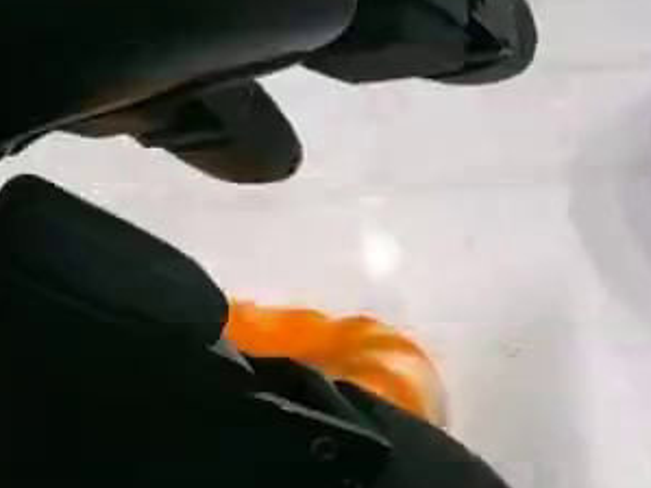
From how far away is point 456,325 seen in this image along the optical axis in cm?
31.4

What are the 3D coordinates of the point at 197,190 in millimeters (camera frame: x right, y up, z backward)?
(-59, 25, -404)

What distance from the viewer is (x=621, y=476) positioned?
0.840 feet

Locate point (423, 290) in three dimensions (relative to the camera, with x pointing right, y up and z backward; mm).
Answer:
(38, -18, -331)

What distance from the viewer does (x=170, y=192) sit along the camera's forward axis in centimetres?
40.6

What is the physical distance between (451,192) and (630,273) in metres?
0.087

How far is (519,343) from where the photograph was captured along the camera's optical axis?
0.302 metres

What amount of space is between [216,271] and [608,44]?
23.7cm

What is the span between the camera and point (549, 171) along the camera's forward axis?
37.1 centimetres

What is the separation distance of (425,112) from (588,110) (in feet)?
0.256

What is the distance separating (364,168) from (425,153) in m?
0.029

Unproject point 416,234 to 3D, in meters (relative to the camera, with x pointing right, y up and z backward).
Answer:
(0.038, 0.004, -0.356)

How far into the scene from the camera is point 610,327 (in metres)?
0.299

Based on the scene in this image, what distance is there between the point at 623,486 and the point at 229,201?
8.45 inches

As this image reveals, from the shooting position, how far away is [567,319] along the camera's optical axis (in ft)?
1.006

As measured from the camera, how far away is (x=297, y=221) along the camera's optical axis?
37.5 cm

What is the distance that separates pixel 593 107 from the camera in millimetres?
400
